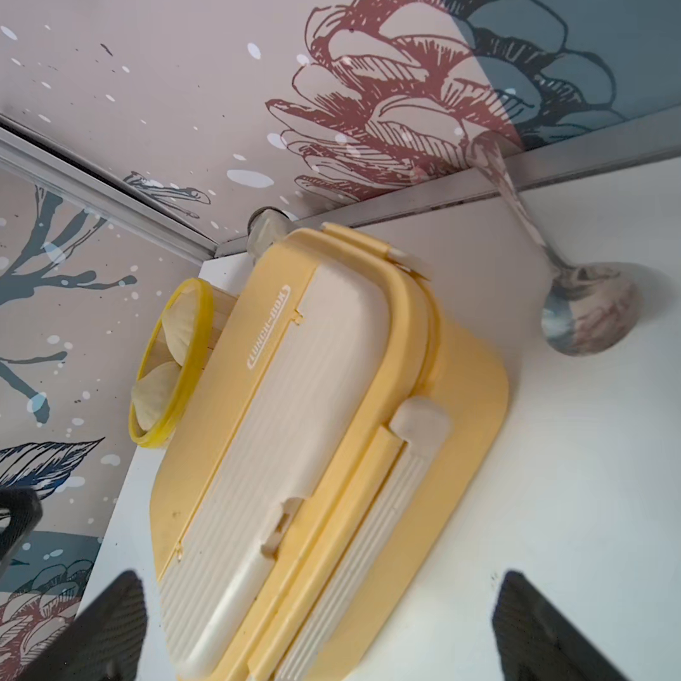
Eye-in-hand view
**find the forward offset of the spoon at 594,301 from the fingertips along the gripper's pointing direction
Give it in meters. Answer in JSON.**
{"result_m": 0.099}

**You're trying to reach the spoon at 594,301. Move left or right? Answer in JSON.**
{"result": "right"}

